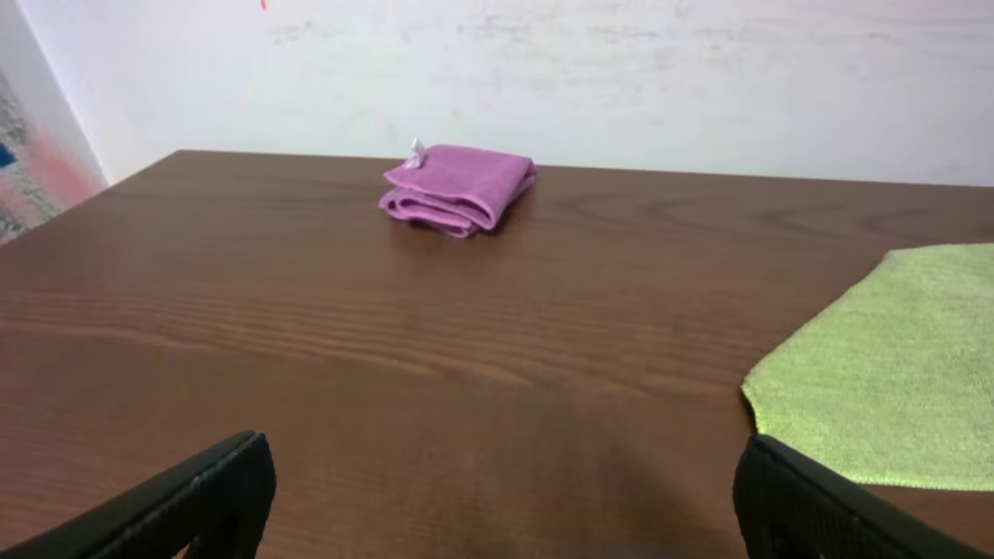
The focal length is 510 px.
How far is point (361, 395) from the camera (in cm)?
31.7
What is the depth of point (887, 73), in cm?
51.8
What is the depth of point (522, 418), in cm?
30.0
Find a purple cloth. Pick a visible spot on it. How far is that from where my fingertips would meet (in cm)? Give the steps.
Where the fingertips would meet: at (496, 459), depth ≈ 9.5 cm
Purple cloth: at (454, 194), depth ≈ 45.1 cm
Forward = object depth - fingertip depth = 45.1 - 9.5 = 35.6 cm
Right of the fingertips ≈ -4.1 cm
Down from the fingertips ≈ -11.0 cm
Total distance = √(forward² + right² + down²) = √(35.6² + (-4.1)² + (-11.0)²) = 37.5 cm
